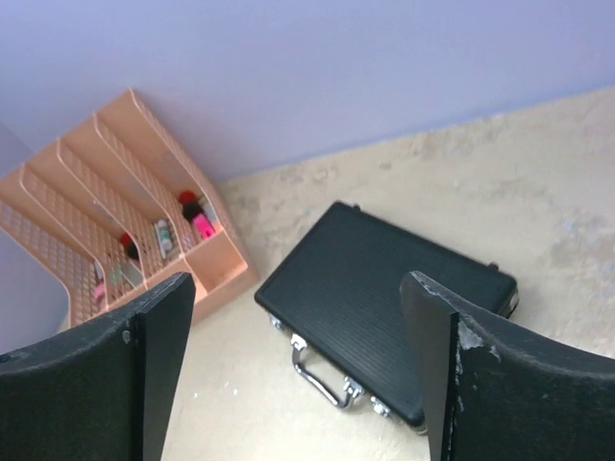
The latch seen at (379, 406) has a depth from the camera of 0.467 m.
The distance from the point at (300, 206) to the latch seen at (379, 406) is 0.413 m.
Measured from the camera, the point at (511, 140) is 0.673 m away.
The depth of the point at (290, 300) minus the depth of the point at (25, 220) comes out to -0.202 m.
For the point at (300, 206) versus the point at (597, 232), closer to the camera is the point at (597, 232).
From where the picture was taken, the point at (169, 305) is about 0.122 m away.
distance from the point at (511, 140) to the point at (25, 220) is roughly 0.885 m
